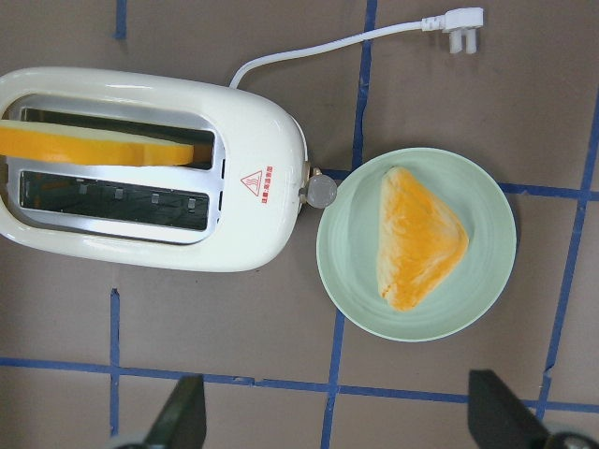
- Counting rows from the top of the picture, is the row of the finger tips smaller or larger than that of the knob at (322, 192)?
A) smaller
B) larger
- B
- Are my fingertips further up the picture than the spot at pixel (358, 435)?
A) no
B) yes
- B
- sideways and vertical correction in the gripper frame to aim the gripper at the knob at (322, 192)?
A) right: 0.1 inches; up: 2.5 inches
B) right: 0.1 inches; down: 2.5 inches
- A
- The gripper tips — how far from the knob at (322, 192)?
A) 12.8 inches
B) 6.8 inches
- B
